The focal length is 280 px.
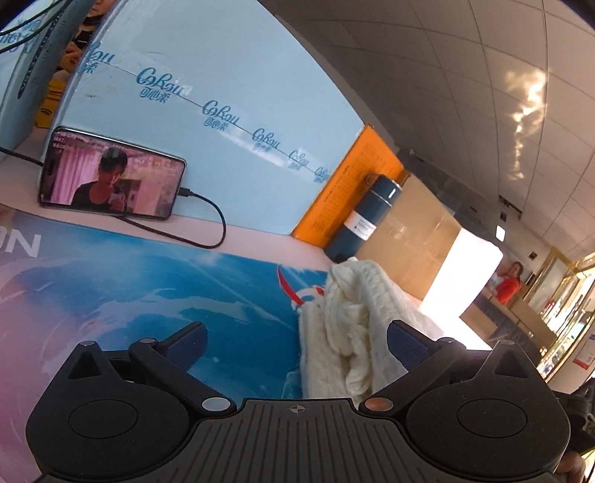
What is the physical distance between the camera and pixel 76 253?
16.4 cm

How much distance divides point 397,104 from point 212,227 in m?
4.621

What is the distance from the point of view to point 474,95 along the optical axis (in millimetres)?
2165

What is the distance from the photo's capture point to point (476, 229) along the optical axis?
16.956ft

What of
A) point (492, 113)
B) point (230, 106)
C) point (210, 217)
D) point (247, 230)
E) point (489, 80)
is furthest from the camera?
point (492, 113)

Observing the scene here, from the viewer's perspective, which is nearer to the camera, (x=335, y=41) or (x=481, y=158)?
(x=335, y=41)

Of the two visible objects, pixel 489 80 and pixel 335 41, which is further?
pixel 335 41

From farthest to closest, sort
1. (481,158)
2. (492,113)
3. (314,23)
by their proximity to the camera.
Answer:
1. (481,158)
2. (314,23)
3. (492,113)

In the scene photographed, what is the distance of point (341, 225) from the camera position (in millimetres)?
649

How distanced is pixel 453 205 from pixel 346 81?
3.440m

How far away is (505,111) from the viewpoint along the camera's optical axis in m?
1.964

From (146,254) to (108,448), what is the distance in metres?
0.220

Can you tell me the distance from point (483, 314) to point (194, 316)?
2.083 metres

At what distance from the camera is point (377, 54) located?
2748 mm

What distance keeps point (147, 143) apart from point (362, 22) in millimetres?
3276

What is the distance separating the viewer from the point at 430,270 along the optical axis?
823 millimetres

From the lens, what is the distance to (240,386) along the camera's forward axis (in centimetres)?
17.0

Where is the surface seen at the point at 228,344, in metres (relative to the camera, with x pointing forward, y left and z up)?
(0.201, 0.053, -0.068)

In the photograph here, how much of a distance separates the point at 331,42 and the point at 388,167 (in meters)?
3.781

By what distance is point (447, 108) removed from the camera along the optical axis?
2.878 metres

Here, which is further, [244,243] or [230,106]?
[244,243]

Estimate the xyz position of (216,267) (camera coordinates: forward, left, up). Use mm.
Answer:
(289, 88, -13)

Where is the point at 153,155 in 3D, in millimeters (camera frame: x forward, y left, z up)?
(247, 151, 105)
